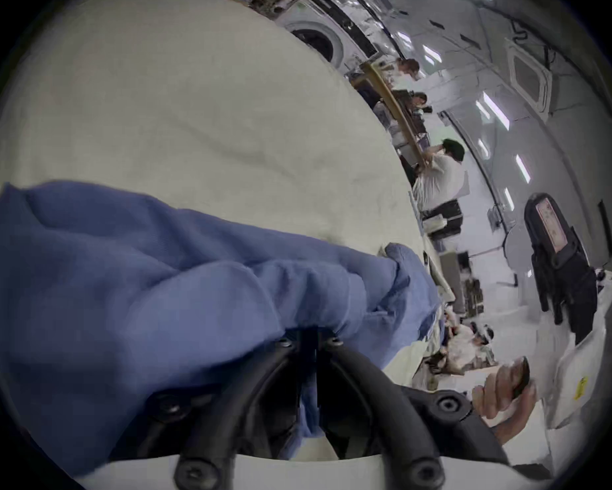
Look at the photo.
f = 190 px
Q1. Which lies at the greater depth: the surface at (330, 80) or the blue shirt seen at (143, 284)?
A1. The surface at (330, 80) is further away.

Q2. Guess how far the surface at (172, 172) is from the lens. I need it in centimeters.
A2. Close to 7.4cm.

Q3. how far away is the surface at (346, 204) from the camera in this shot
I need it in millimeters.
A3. 199mm or so.

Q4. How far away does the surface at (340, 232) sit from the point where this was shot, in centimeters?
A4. About 17.6cm from the camera.

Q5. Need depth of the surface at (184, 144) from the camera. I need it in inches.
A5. Its depth is about 3.2in.

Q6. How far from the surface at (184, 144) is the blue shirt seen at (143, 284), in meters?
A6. Around 0.075m.

